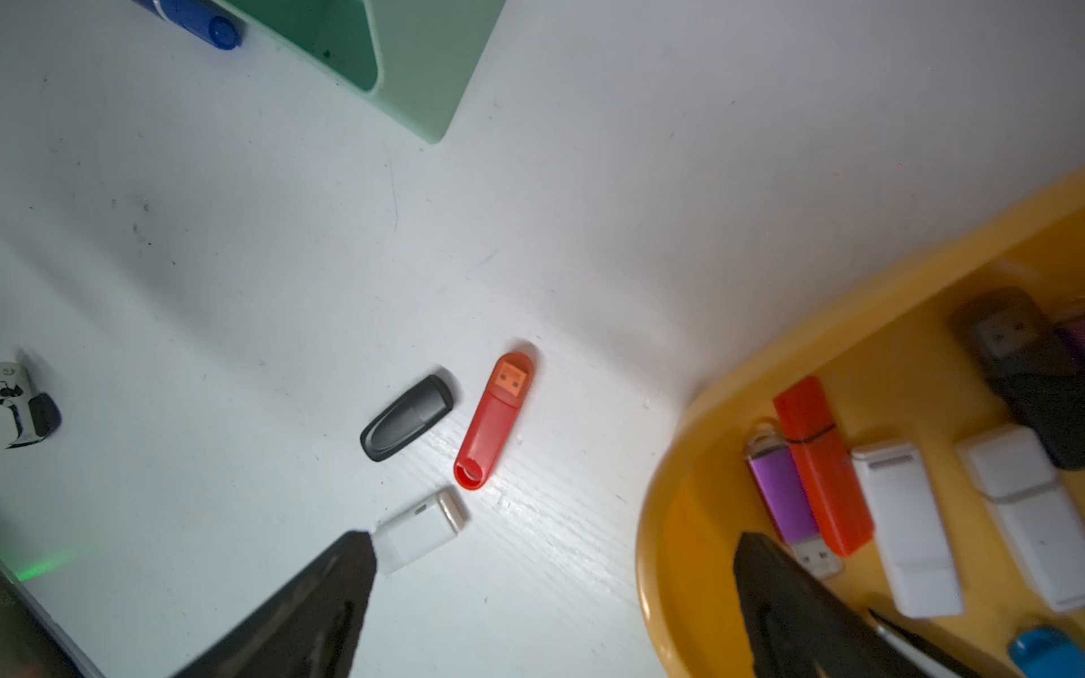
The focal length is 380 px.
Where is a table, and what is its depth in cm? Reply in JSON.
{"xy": [234, 293], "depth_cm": 20.0}
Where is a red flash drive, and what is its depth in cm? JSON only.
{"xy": [494, 419], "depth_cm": 16.4}
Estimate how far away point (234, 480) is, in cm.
21.4
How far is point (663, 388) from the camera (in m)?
0.149
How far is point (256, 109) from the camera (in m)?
0.185
